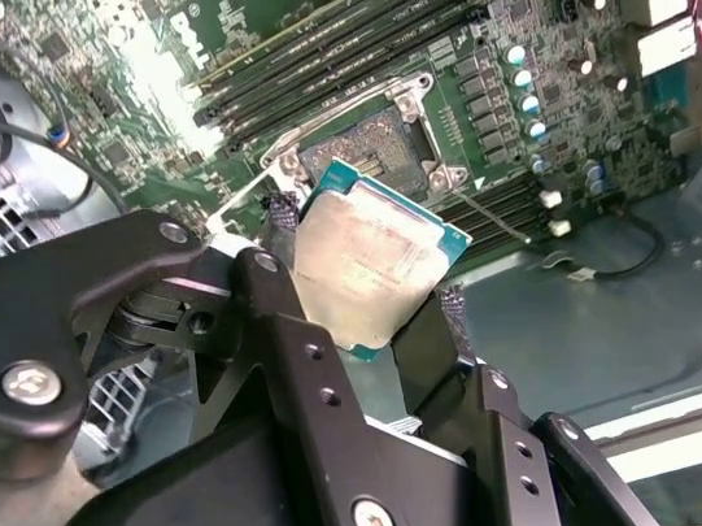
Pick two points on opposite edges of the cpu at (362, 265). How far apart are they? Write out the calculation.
Physical size ≈ 4.2 cm
Edges: (297, 227), (423, 301)
Apparent size = √((423 − 297)² + (301 − 227)²) = 146 px
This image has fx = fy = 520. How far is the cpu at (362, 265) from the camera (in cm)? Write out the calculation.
Depth = focal length × physical size ÷ apparent size = 520 × 4.2 ÷ 146 = 15.0 cm
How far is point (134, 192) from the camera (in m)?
0.305
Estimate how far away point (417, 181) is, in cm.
29.3
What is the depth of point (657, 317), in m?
0.236
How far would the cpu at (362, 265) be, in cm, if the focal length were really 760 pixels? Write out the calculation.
Depth = focal length × physical size ÷ apparent size = 760 × 4.2 ÷ 146 = 21.9 cm
